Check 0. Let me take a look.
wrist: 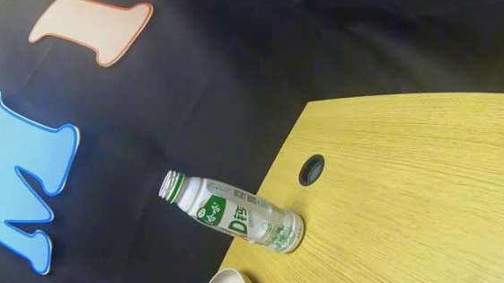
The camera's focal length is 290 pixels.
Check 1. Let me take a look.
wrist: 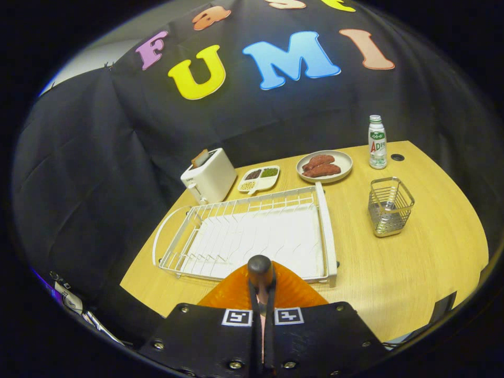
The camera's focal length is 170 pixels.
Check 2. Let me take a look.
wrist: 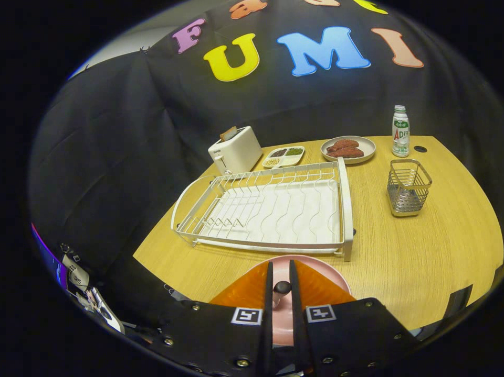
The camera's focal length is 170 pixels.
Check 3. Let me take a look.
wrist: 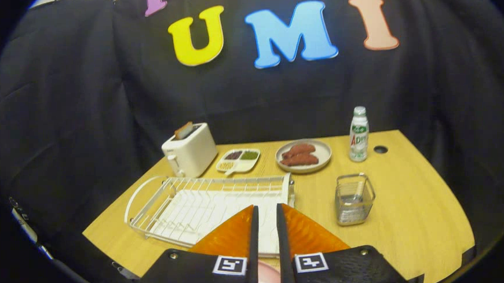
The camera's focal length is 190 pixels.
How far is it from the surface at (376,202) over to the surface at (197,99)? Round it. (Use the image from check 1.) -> roughly 32 in
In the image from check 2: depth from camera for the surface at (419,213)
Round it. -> roughly 9 in
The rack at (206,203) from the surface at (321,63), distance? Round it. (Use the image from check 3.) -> roughly 28 in
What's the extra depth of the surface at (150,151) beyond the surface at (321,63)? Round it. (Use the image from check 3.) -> roughly 16 in
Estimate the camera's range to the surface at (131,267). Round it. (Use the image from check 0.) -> roughly 20 in
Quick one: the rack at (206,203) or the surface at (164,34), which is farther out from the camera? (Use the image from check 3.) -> the surface at (164,34)
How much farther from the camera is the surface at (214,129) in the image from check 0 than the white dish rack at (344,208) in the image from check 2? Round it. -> 15 in
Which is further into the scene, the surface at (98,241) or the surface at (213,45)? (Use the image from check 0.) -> the surface at (213,45)
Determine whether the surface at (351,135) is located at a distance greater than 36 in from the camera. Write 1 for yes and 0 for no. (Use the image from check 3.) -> 0
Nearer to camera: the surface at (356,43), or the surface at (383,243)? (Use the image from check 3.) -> the surface at (383,243)
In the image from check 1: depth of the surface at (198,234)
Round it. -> roughly 19 in
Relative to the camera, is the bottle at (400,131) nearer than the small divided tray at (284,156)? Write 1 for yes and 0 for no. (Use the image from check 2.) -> 1
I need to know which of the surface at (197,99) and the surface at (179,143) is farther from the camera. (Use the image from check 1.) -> the surface at (179,143)
